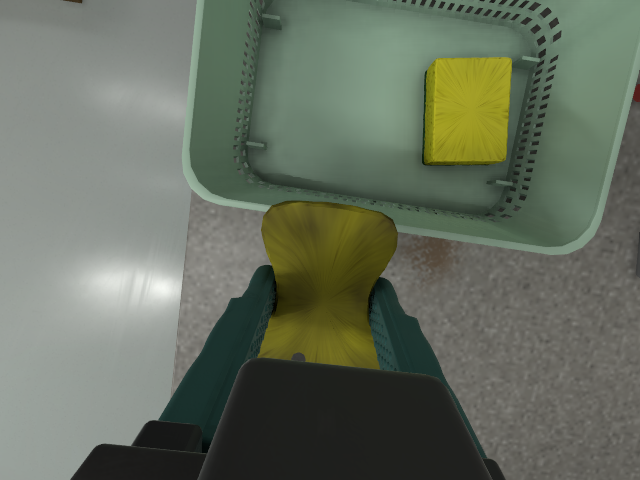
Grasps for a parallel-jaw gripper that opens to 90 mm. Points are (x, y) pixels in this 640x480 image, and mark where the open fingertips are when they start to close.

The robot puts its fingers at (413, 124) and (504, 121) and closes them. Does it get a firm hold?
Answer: Yes

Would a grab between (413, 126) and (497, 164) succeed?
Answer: Yes

